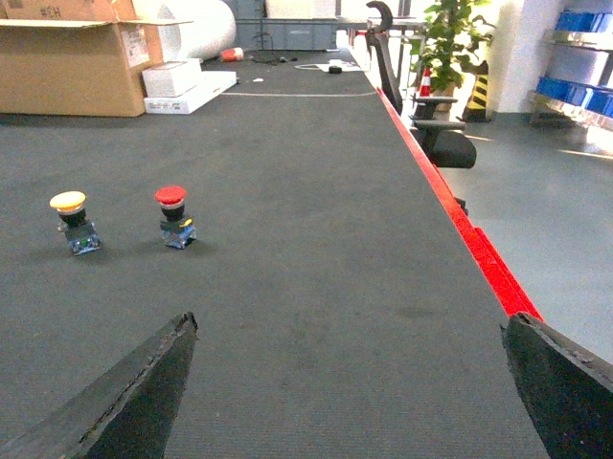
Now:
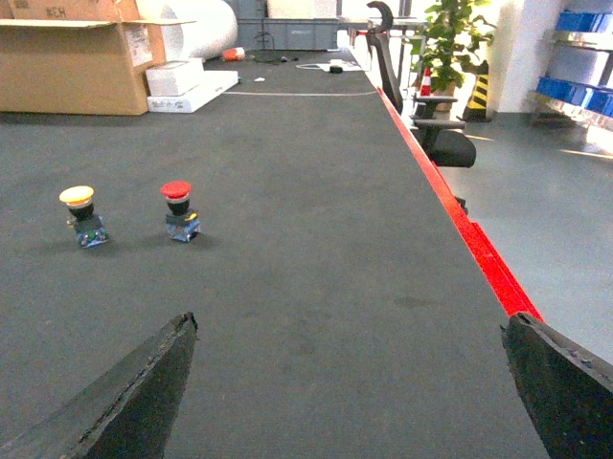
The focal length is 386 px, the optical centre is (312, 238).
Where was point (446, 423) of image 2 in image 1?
[452, 441]
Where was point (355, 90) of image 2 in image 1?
[354, 91]
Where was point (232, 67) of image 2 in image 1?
[230, 67]
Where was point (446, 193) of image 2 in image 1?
[448, 196]
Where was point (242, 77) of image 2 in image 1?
[241, 78]
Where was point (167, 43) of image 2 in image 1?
[164, 43]
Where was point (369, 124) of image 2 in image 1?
[368, 126]
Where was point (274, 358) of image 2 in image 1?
[272, 371]
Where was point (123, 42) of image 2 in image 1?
[119, 42]
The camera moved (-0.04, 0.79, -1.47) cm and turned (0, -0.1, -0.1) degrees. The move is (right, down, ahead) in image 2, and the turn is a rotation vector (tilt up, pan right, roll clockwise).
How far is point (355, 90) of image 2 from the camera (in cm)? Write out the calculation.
Same point in image 1: (354, 91)
Lens distortion: small
Without the rotation = (354, 91) rotated by (0, 0.1, 0.1) degrees = (355, 91)
Disparity in y = 91 − 90 = 1 px, too small to triangulate
Depth ≈ 152.7 cm
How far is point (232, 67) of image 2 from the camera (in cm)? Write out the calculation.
Same point in image 1: (230, 67)
Lens distortion: small
Without the rotation = (230, 67) rotated by (0, 0.1, 0.1) degrees = (231, 67)
Disparity in x = 231 − 232 = -1 px, too small to triangulate
Depth ≈ 202.9 cm
